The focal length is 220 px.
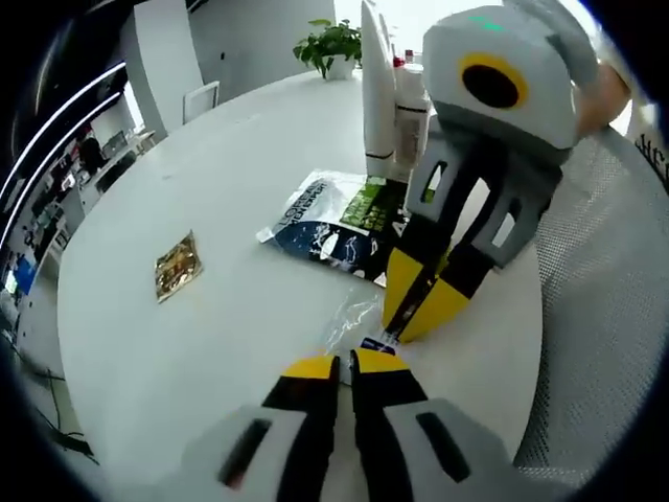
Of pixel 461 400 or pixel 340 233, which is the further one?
pixel 340 233

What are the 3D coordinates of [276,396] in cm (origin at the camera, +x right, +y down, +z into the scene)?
(-2.1, 5.0, 6.1)

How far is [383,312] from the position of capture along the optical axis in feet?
0.45

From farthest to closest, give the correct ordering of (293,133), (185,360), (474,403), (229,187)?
1. (293,133)
2. (229,187)
3. (185,360)
4. (474,403)

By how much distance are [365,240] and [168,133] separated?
282.3 centimetres

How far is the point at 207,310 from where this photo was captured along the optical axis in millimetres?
150

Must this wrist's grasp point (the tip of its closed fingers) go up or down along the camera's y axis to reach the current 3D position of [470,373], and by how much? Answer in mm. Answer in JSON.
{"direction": "down", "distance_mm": 26}

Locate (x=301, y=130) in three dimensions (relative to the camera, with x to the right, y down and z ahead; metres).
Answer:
(-0.066, -0.213, 0.347)

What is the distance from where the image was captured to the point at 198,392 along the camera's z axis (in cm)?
10.8

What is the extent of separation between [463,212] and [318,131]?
27.0 centimetres

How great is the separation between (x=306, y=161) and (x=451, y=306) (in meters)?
0.24

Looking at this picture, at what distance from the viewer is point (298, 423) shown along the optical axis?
0.05 m

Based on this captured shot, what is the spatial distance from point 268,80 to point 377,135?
296.7 cm

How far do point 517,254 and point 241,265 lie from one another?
19.2 centimetres

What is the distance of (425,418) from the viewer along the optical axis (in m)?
0.05

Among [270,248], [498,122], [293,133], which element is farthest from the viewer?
[293,133]

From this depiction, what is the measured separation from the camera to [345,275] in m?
0.16

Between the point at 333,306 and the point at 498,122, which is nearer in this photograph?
the point at 498,122

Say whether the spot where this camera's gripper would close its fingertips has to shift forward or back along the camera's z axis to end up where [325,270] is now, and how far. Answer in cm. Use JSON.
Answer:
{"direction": "forward", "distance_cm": 3.8}

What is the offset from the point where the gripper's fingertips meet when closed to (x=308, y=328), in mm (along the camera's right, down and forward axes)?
(-17, 0, 12)

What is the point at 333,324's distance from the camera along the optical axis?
136 mm

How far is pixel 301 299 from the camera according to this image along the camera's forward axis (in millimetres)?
150

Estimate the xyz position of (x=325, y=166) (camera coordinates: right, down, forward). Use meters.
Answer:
(-0.016, -0.101, 0.253)

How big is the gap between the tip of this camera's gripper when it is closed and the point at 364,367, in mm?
45

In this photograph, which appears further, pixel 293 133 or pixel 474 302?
pixel 293 133

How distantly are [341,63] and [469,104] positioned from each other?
0.99 meters

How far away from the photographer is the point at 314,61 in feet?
2.28
